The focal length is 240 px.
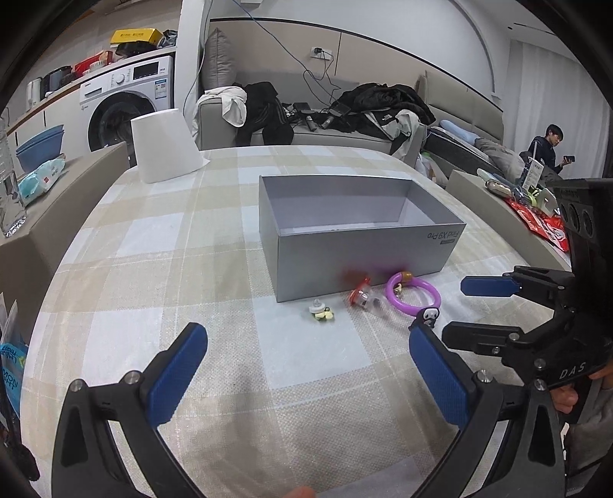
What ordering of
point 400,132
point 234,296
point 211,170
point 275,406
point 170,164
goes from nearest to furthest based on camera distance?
point 275,406 → point 234,296 → point 170,164 → point 211,170 → point 400,132

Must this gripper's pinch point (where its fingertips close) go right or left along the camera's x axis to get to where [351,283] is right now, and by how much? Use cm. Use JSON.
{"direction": "right", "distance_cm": 3.7}

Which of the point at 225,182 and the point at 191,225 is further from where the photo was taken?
the point at 225,182

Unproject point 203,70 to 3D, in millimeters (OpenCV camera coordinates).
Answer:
(-594, -1095, 921)

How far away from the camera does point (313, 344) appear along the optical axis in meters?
0.156

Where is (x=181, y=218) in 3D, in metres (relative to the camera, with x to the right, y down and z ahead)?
(-0.151, -0.052, 0.254)

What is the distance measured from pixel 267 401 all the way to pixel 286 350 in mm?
38

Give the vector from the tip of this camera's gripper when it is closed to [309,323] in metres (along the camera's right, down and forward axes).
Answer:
(0.002, 0.011, 0.039)

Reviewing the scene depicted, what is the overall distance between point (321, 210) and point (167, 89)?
125.8 cm

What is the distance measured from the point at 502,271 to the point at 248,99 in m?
1.313

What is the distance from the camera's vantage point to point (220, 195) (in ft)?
0.987

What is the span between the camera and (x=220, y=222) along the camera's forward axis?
9.98 inches

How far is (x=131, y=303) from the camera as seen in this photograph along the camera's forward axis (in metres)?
0.156

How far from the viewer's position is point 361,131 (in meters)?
1.259

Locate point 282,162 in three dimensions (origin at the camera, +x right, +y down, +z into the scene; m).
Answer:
(-0.046, -0.189, 0.424)

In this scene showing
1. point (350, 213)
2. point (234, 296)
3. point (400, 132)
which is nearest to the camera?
point (234, 296)

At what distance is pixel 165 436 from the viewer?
0.090m

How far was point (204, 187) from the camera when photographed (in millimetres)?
319

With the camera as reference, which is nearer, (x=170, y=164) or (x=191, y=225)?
(x=191, y=225)

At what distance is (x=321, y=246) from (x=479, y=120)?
3160 millimetres

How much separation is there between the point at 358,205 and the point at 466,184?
0.345 meters

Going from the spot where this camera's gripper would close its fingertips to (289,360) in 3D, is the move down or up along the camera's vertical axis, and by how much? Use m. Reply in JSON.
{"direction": "down", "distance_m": 0.031}

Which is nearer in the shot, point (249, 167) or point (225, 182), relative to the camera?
point (225, 182)

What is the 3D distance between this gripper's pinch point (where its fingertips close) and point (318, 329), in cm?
3.9

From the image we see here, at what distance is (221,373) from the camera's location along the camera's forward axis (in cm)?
13.1

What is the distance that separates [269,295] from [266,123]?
1.141m

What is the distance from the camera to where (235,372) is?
0.133 metres
